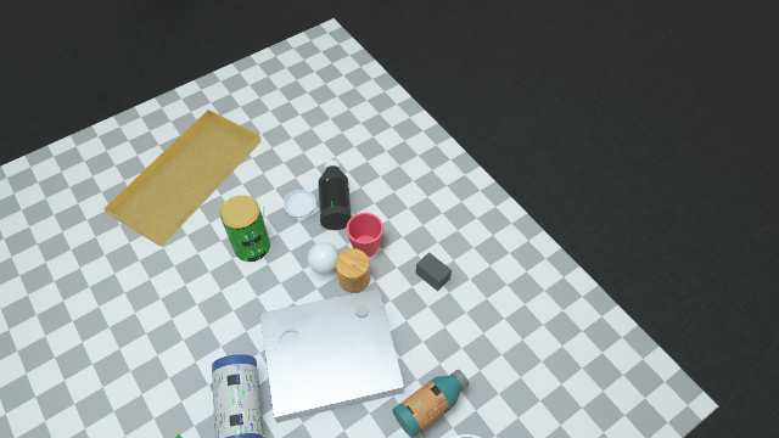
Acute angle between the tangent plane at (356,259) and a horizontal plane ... 0 deg
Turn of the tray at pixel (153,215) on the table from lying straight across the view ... 58 deg
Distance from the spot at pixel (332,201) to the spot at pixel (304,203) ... 8.6 cm
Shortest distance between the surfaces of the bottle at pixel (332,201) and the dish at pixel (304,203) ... 1.0 cm
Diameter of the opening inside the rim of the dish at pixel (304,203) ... 5.7 cm
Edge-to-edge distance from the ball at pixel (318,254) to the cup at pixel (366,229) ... 2.6 cm
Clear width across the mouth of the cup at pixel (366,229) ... 5.7 cm
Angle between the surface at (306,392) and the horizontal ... 0 deg
